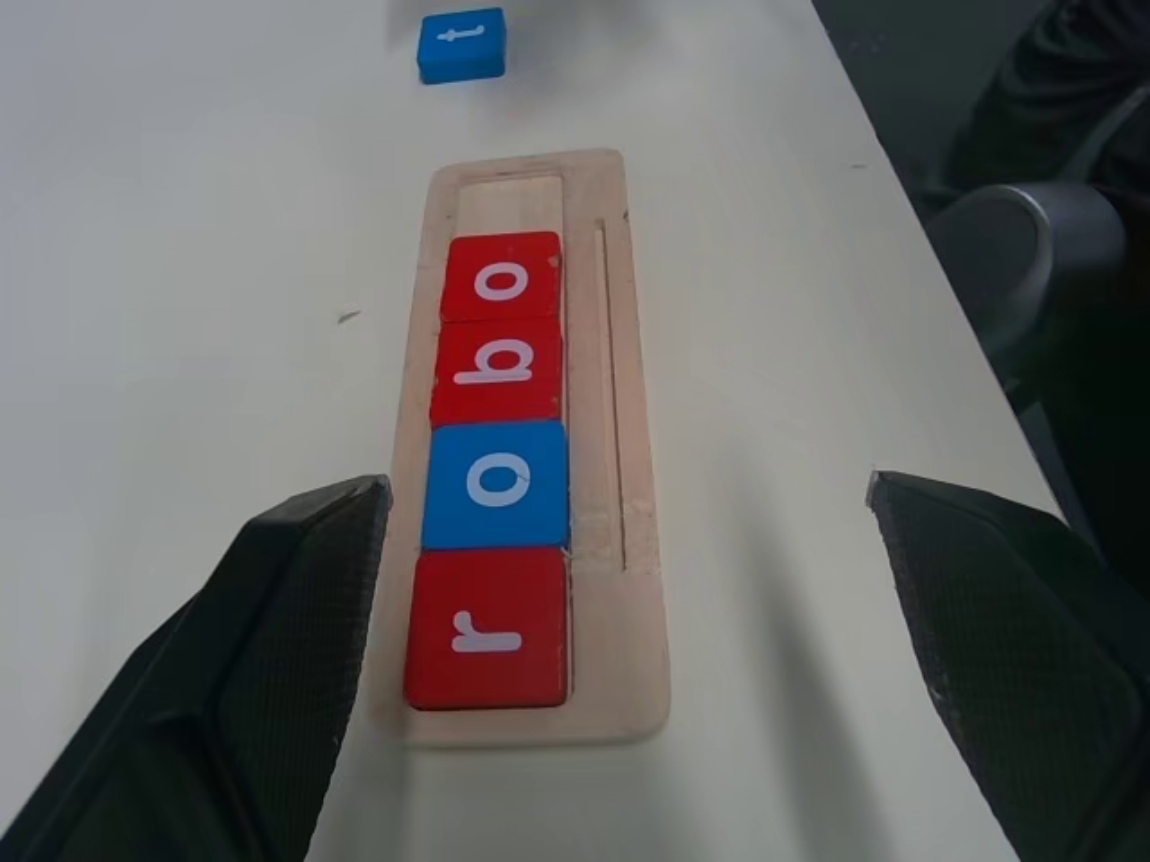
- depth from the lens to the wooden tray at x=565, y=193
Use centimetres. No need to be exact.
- Approximately 20 centimetres.
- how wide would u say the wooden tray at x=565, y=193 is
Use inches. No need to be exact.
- Approximately 2 inches.
